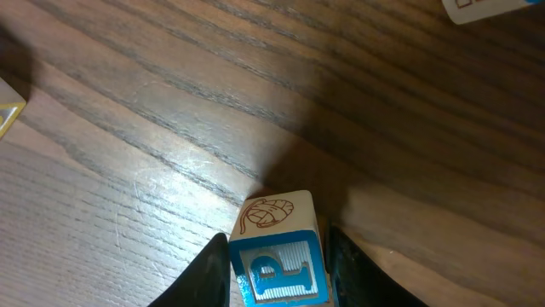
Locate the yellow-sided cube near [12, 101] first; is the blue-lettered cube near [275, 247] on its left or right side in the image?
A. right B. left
A.
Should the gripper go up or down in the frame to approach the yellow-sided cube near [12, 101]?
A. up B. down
A.
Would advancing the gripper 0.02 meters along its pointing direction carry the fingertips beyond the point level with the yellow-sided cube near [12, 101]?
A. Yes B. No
B.
